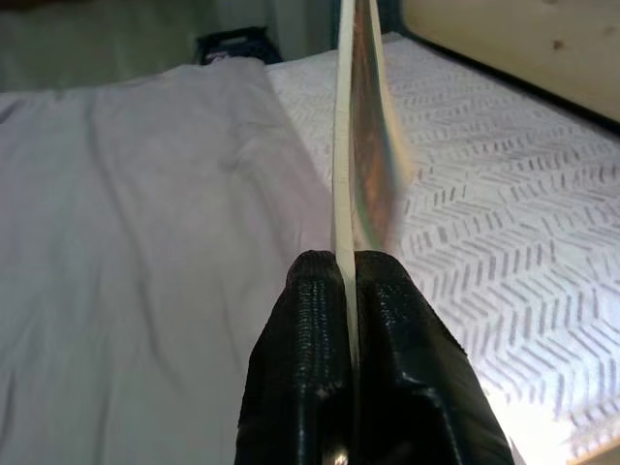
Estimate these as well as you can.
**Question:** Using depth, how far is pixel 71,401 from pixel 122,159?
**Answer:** 46.3 centimeters

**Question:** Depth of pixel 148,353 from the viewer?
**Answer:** 38.4 centimeters

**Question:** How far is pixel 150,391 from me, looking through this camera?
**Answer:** 35.2 centimeters

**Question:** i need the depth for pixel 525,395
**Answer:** 35.7 centimeters

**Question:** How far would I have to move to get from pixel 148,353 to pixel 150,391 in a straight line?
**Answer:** 4.3 centimeters

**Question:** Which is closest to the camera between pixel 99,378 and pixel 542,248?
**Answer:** pixel 99,378

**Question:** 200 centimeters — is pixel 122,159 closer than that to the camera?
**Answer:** yes

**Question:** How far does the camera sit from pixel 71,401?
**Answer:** 35.0 centimeters

